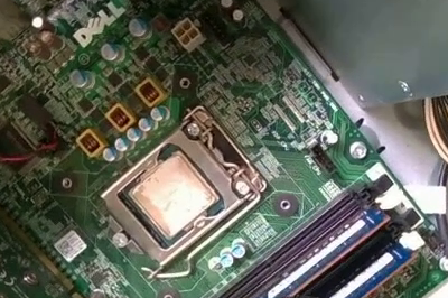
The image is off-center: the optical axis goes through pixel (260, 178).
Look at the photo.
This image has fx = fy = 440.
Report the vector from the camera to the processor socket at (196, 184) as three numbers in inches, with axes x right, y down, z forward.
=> (-1.2, 0.1, 8.2)
